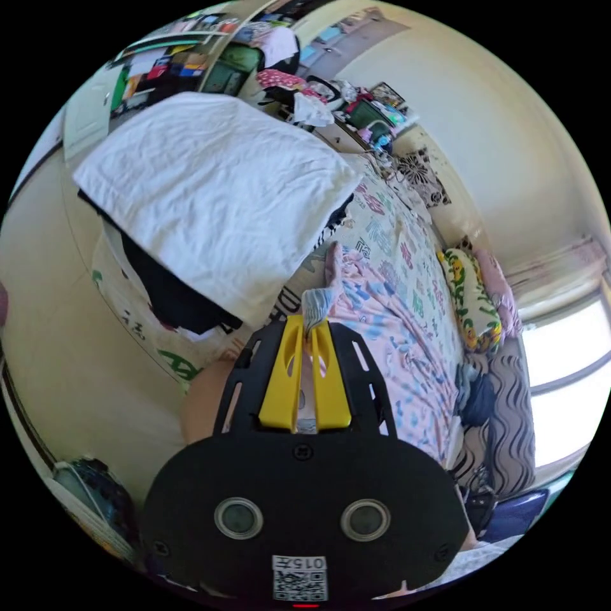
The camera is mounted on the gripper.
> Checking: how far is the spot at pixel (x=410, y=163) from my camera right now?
1313 millimetres
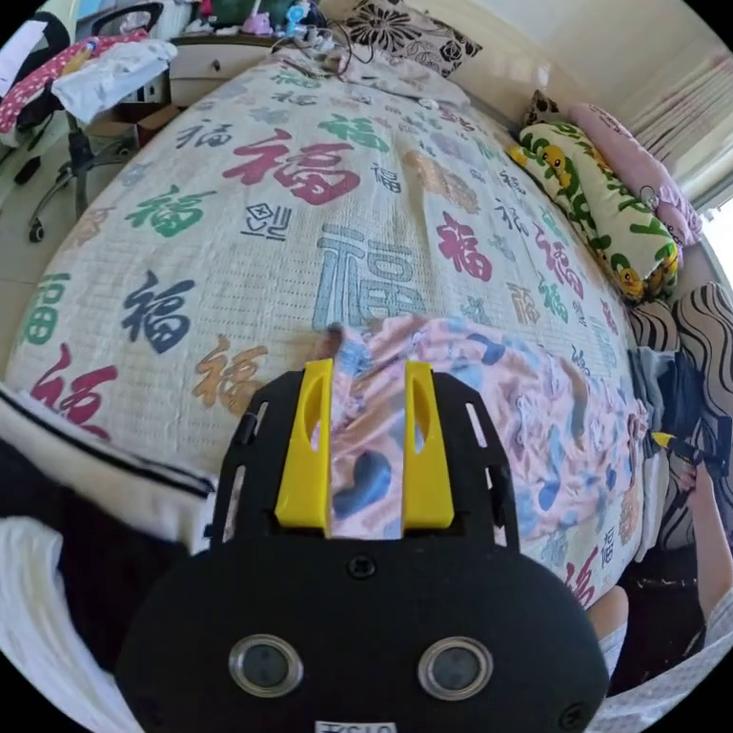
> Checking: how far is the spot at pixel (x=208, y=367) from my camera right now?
242 millimetres
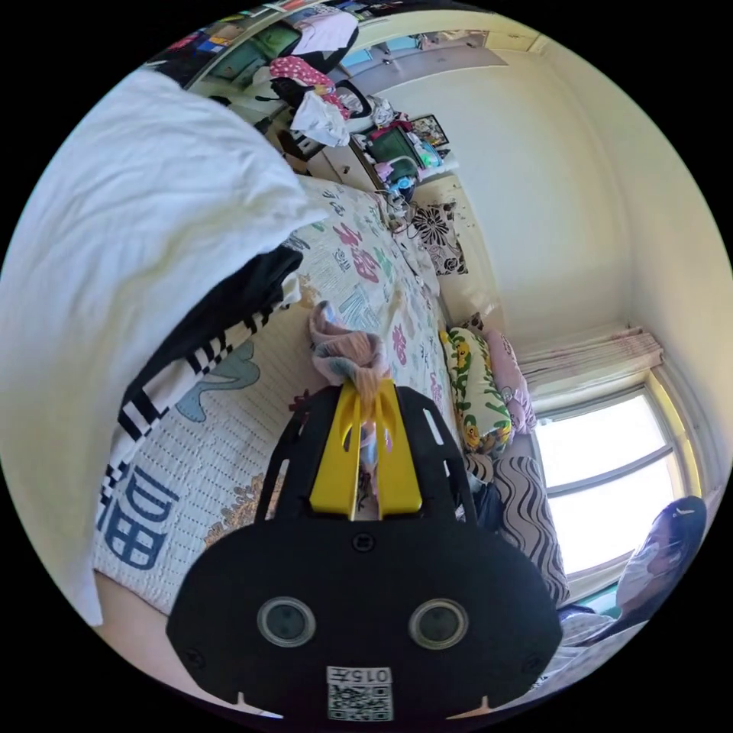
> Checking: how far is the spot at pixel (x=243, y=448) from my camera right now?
217 millimetres
